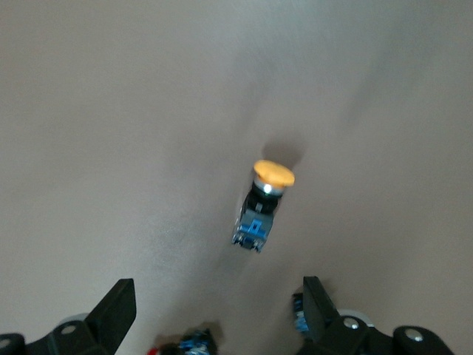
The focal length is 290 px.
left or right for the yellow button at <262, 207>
right
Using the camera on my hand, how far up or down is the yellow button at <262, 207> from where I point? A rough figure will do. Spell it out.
up: two centimetres
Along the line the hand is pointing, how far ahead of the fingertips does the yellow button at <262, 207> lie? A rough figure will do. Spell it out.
ten centimetres
